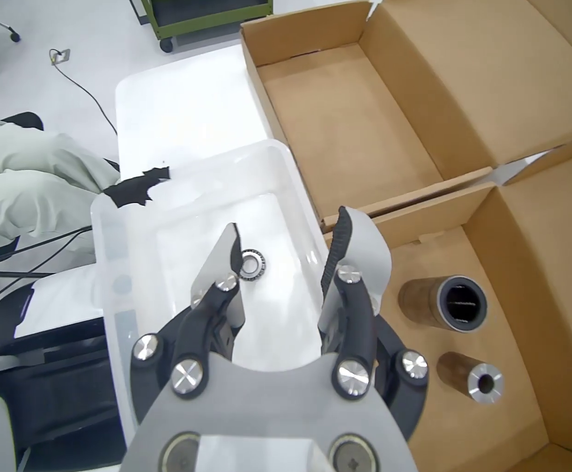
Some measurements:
Q1. Would you say the cylinder at (442,301) lies more than 40 cm from where the camera is? Write 1 for yes and 0 for no.
A1. 0

Q2. Would you say the spot at pixel (173,38) lies more than 61 cm from where the camera is? Write 1 for yes and 0 for no.
A2. 1

Q3. Would you say the spot at pixel (83,245) lies more than 30 cm from where the camera is? Write 1 for yes and 0 for no.
A3. 1

Q4. Would you say the spot at pixel (216,27) lies more than 200 cm from where the camera is? Write 1 for yes and 0 for no.
A4. 0

